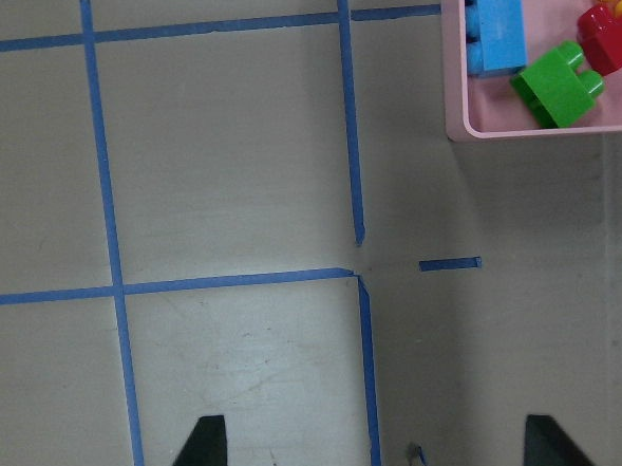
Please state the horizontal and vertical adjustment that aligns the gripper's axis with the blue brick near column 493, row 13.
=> It's 11.7 cm right and 22.8 cm up in the gripper's frame.
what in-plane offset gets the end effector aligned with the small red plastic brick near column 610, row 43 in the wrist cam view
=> You'd go 22.0 cm right and 20.3 cm up.
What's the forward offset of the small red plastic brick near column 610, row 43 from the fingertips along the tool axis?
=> 29.0 cm ahead.
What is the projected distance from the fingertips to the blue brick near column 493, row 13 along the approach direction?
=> Around 28.9 cm to go.
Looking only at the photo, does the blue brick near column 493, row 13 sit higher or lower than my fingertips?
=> In the photo, the blue brick near column 493, row 13 appears higher than the fingertips.
